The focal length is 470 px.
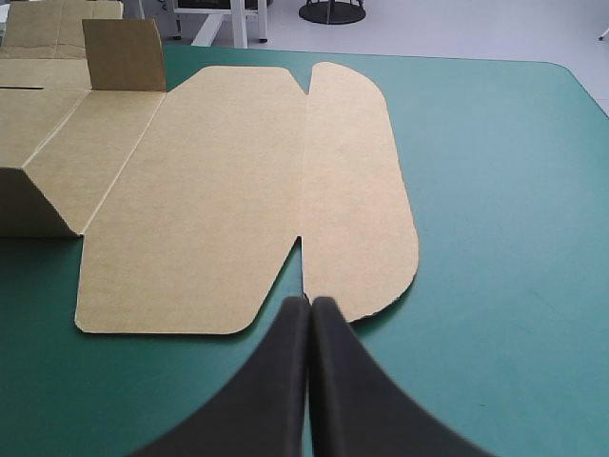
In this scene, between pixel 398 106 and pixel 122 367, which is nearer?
pixel 122 367

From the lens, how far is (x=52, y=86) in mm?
589

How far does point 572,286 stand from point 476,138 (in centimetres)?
21.5

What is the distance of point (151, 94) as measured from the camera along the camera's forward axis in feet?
1.906

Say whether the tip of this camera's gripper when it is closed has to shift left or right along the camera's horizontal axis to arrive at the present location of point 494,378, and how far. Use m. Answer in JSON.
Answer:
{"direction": "right", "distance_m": 0.120}

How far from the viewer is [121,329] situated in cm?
32.0

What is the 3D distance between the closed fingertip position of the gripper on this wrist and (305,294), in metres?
0.227

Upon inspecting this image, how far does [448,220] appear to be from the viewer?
16.49 inches

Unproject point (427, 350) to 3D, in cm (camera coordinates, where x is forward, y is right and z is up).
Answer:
(31.5, 8.3, -9.6)

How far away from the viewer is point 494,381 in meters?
0.300

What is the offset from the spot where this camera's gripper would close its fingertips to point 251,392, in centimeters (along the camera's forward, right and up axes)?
(-4.6, -1.0, 0.2)

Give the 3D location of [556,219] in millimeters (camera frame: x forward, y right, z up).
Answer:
(423, 226, -12)

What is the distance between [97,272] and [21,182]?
0.083m

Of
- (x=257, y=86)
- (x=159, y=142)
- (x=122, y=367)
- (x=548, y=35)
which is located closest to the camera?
(x=122, y=367)

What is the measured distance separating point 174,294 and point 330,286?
0.115 metres

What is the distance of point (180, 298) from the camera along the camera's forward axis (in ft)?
1.117

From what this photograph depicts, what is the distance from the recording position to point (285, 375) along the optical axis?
0.082 meters

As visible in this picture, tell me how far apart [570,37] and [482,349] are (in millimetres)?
2977

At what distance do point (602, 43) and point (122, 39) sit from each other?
291.4 cm

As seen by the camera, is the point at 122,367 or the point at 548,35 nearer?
the point at 122,367

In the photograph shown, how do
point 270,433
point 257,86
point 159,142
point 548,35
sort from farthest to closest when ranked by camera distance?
point 548,35
point 257,86
point 159,142
point 270,433

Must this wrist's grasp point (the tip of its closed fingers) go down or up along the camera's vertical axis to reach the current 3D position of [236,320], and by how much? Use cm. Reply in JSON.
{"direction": "down", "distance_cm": 4.7}

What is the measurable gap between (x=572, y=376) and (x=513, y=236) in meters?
0.131

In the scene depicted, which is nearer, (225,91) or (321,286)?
(321,286)

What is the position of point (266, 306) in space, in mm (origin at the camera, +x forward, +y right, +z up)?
(340, -26, -72)

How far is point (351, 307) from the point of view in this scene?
0.338 m

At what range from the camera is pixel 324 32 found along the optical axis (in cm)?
269.5
